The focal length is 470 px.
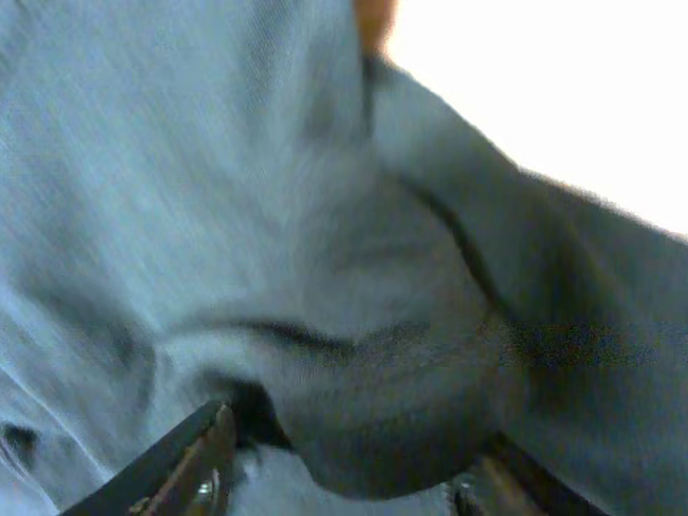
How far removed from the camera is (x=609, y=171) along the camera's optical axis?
0.331ft

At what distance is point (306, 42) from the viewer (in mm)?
100

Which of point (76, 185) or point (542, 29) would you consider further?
point (76, 185)

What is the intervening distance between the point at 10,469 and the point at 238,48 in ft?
0.480

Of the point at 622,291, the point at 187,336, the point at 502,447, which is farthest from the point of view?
the point at 187,336

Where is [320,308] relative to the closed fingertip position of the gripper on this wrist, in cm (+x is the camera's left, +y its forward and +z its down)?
(0.3, 0.5, -2.4)

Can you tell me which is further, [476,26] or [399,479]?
[476,26]

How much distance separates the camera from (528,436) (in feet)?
0.331

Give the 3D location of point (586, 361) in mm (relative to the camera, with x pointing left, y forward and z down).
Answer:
(-50, 97, 22)

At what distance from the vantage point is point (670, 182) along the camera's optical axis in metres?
0.098

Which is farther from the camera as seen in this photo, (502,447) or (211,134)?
(211,134)

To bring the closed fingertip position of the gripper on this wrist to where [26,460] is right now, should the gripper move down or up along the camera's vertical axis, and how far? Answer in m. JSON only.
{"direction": "down", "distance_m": 0.029}

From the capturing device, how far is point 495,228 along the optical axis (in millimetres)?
100

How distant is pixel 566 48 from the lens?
0.330 feet

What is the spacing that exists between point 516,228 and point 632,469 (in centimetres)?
5.6

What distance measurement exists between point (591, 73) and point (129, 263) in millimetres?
121

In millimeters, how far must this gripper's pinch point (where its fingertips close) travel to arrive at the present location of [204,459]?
27

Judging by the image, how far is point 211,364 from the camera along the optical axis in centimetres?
11.3

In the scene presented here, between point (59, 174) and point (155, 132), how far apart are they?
1.40 inches

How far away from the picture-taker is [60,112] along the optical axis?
12.8 centimetres

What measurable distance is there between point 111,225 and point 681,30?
14.1 centimetres

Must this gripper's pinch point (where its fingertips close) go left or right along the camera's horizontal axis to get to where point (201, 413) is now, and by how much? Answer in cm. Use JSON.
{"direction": "left", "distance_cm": 2.3}

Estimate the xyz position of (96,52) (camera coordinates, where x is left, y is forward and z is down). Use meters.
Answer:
(0.067, 0.123, -0.056)

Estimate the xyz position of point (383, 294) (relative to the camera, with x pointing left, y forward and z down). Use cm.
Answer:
(-0.8, 9.4, 0.7)

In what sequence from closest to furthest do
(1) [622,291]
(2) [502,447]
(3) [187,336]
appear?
(2) [502,447] < (1) [622,291] < (3) [187,336]

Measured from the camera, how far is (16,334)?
13.3 cm

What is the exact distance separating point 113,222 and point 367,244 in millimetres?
74
